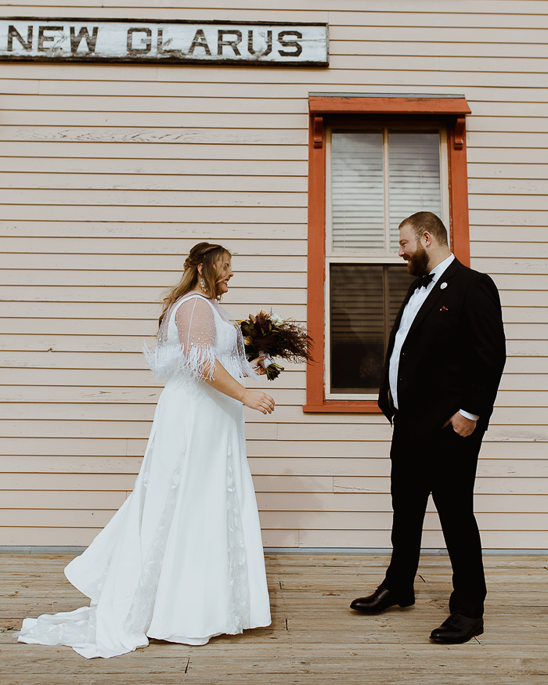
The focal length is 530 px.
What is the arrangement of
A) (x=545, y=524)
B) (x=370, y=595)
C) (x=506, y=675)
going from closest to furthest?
(x=506, y=675)
(x=370, y=595)
(x=545, y=524)

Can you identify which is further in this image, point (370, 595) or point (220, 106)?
point (220, 106)

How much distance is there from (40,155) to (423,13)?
10.5ft

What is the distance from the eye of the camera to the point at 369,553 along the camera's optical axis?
382cm

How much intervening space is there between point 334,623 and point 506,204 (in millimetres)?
3218

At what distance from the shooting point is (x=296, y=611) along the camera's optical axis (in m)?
2.83

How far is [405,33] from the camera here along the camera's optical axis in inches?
164

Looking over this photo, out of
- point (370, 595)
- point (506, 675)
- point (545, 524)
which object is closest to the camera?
point (506, 675)

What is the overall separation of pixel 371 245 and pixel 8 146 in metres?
2.91

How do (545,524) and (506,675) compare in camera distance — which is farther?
(545,524)

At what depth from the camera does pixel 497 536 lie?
12.7 ft

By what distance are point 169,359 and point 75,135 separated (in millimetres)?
2497

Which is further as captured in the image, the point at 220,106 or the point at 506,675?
the point at 220,106

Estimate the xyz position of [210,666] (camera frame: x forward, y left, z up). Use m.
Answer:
(2.25, 0.27, -1.37)

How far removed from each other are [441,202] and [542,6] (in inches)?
69.3

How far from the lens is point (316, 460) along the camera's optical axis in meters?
3.91

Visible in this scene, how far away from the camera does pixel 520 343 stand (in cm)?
402

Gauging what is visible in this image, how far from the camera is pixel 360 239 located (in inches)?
164

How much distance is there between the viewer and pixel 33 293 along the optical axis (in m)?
4.01

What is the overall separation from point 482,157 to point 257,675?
12.5 feet

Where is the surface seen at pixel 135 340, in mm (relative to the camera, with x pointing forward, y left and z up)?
(3990, 1038, 18)

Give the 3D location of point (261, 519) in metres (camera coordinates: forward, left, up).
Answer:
(3.86, 0.09, -1.29)

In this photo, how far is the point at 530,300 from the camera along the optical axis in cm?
404
